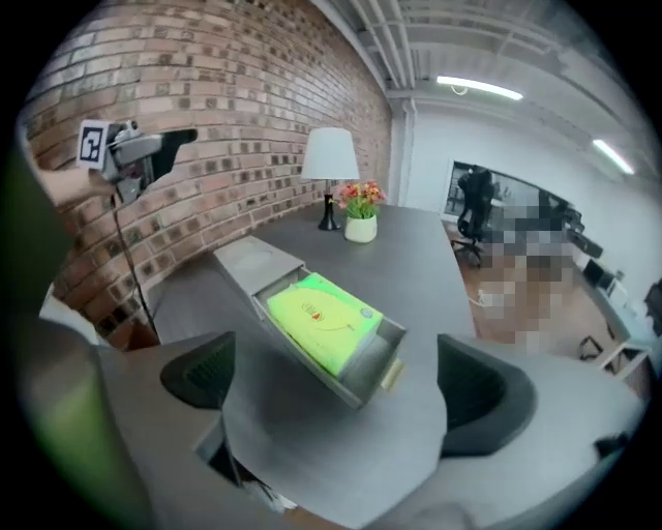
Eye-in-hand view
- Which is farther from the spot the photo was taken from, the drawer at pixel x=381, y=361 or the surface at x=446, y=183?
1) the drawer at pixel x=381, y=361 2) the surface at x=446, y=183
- 2)
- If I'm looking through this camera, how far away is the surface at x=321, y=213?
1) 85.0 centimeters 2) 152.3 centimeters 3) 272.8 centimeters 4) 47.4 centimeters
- 1)
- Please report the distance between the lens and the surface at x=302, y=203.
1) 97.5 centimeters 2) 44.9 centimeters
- 1)
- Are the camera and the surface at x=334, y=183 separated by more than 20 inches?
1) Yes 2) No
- 1)
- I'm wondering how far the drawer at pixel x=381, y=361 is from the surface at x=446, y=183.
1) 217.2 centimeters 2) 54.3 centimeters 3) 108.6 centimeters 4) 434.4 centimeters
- 4)
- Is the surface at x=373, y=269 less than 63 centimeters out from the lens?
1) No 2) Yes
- 2)
